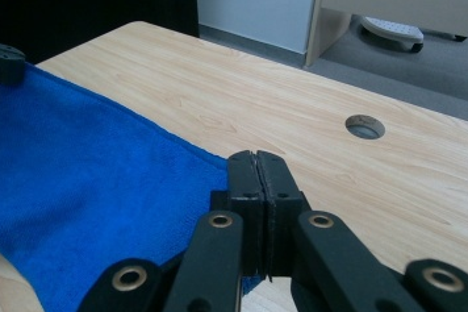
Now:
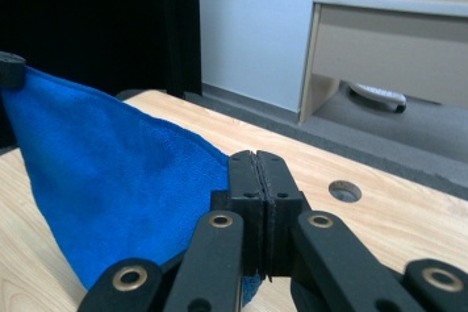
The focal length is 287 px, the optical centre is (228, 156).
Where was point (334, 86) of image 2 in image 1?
[345, 23]
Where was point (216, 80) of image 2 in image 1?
[213, 21]
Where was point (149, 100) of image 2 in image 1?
[133, 32]
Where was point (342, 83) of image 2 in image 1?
[353, 21]
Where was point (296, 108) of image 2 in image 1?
[302, 50]
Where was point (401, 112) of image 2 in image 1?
[417, 52]
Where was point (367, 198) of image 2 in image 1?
[392, 134]
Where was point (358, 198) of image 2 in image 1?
[381, 134]
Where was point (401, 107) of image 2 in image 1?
[418, 45]
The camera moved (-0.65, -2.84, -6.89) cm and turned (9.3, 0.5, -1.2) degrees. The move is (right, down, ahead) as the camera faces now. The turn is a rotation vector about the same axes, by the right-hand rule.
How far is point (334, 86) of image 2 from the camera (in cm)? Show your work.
In image 1: (345, 23)
Lens distortion: small
Corrected for the turn = (345, 23) rotated by (-9.3, -0.5, 1.2) degrees = (338, 79)
Disparity in y = 79 − 86 = -7 px, too small to triangulate
Depth ≈ 194.7 cm
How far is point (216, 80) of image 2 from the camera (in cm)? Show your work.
In image 1: (213, 21)
Lens distortion: small
Corrected for the turn = (213, 21) rotated by (-9.3, -0.5, 1.2) degrees = (214, 74)
Disparity in y = 74 − 80 = -6 px, too small to triangulate
Depth ≈ 200.1 cm
